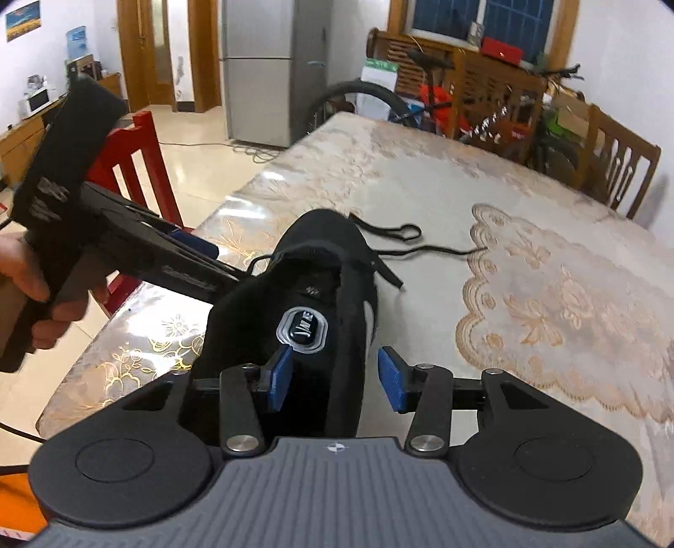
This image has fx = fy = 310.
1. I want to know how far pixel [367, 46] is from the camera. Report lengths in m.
About 1.70 meters.
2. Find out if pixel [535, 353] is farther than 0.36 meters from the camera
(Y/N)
N.
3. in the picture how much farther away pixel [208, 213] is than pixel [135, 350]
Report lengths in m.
About 1.31 meters.
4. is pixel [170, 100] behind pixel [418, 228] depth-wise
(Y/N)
Y.
